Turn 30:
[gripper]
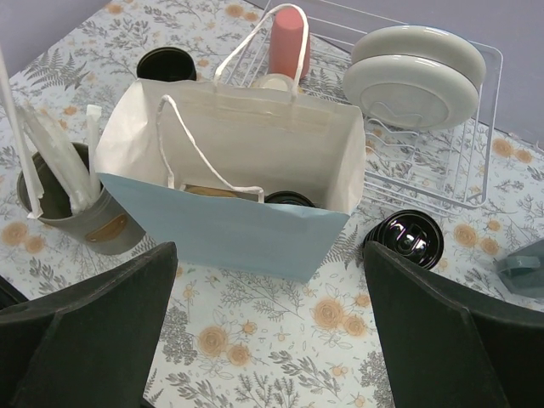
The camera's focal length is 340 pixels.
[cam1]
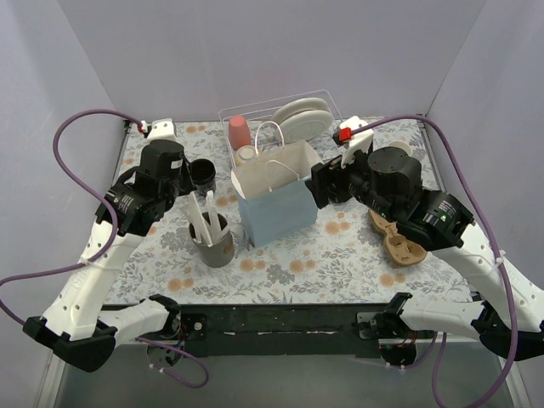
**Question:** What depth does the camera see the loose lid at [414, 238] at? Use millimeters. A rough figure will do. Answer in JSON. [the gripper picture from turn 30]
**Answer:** {"answer_mm": 466}

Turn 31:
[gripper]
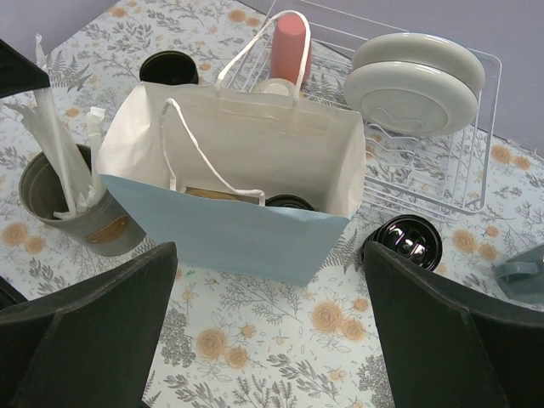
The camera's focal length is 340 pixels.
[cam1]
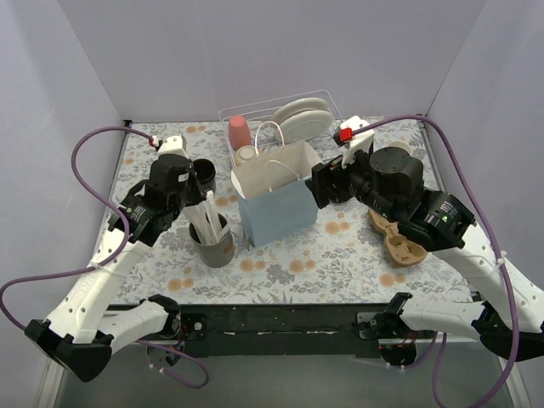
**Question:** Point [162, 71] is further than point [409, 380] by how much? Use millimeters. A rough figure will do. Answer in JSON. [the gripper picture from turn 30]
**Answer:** {"answer_mm": 455}

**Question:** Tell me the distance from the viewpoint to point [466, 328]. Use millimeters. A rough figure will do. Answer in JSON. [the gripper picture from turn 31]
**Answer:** {"answer_mm": 70}

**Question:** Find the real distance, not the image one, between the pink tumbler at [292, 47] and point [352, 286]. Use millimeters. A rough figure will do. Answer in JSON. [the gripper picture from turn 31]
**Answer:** {"answer_mm": 400}

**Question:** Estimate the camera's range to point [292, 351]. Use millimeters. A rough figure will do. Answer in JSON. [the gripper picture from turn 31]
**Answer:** {"answer_mm": 474}

